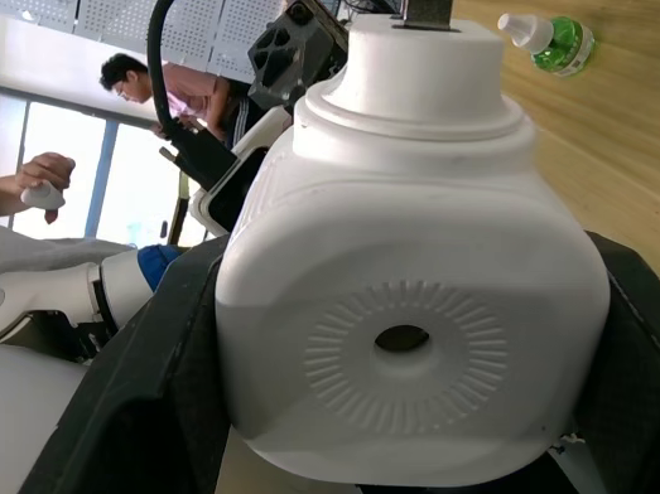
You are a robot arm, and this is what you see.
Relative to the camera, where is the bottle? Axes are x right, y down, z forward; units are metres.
[0.163, -0.114, 0.385]
